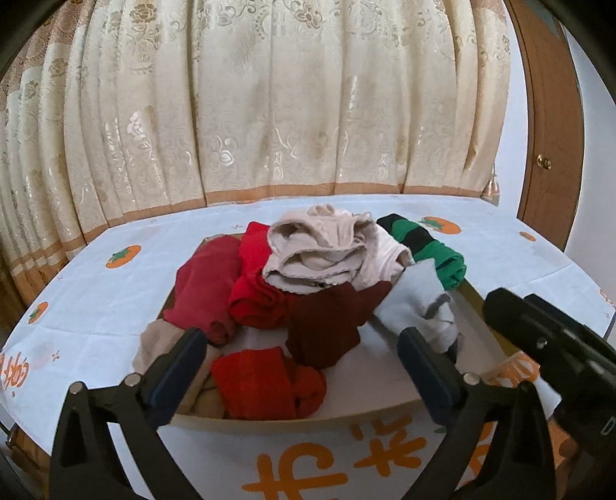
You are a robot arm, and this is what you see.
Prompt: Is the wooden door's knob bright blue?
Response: No, it's brass-coloured.

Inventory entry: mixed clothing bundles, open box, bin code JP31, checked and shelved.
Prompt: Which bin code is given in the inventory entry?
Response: JP31

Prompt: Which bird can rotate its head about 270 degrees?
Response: An owl

Prompt: Estimate depth: the curtain seen at <269, 96>. Measure in centimeters. Leave out the unit.
Response: 41.0

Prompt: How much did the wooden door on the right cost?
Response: The photo can't tell us that.

Prompt: how far is the curtain seen at <269, 96> from the pale sock seen at <419, 304> in real life
Measure in centimeters. Leave out the unit.
Response: 48.9

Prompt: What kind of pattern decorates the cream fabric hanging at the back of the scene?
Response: It has a floral pattern with some shiny motifs.

